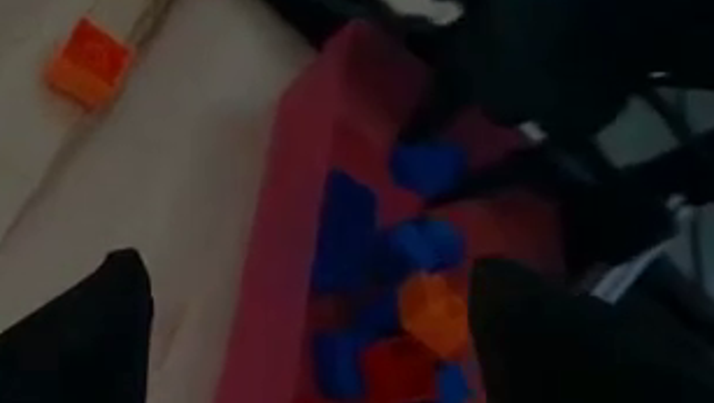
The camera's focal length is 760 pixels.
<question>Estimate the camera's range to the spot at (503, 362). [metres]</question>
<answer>0.099 m</answer>
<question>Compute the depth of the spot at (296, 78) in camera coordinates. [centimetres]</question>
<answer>48.6 cm</answer>
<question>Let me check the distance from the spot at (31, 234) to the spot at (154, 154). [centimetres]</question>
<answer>8.4 cm</answer>
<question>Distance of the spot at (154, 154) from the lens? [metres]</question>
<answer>0.381 m</answer>
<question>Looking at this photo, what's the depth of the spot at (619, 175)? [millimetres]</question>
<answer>556 mm</answer>
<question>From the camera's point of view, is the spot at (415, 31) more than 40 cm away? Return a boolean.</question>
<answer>True</answer>
